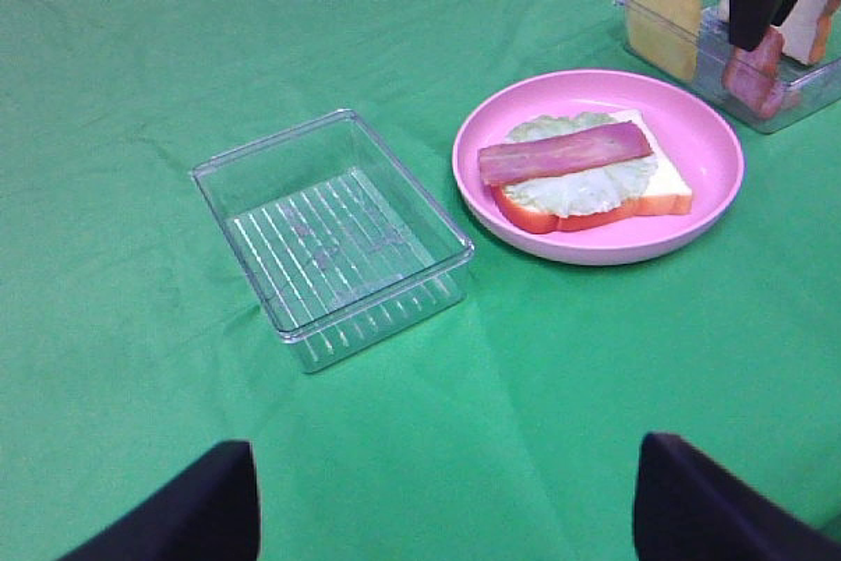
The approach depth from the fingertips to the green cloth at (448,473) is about 8.9 in.
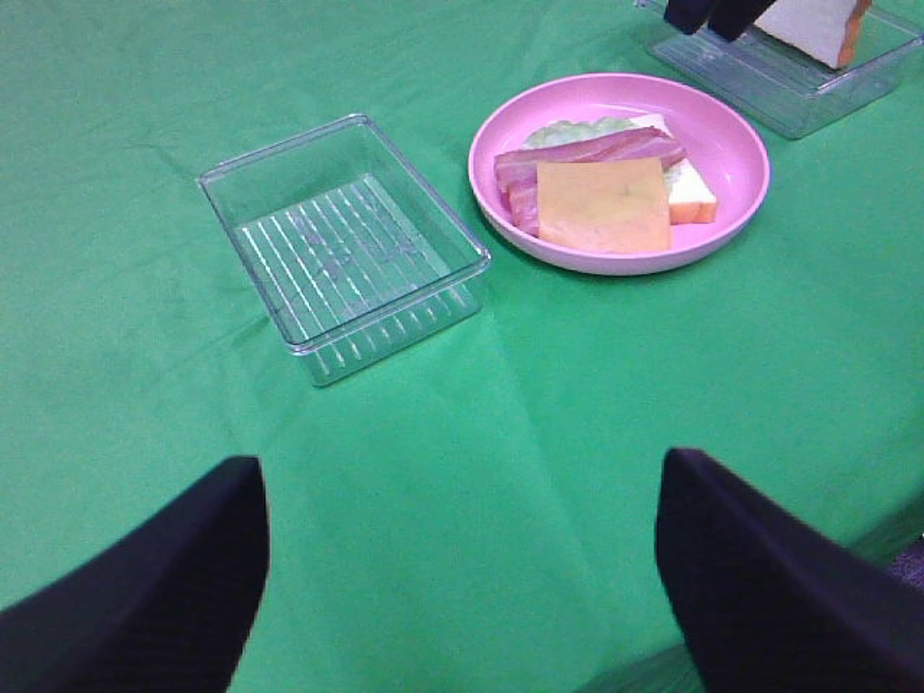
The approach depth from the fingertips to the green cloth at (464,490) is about 8.9 in.
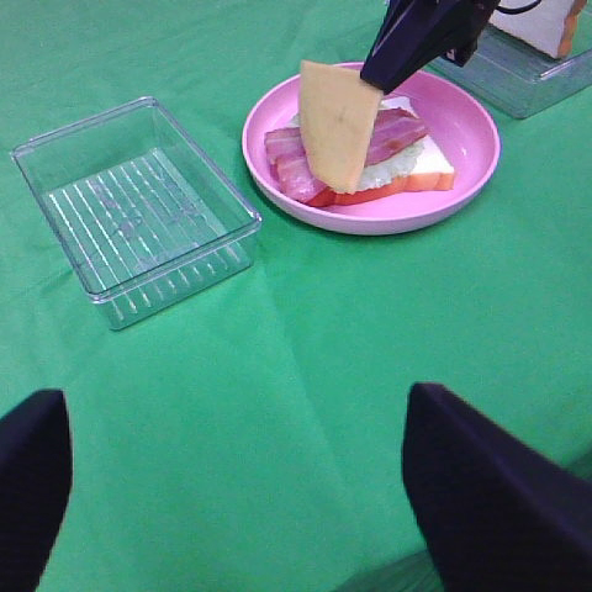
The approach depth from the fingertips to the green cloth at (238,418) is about 8.9 in.
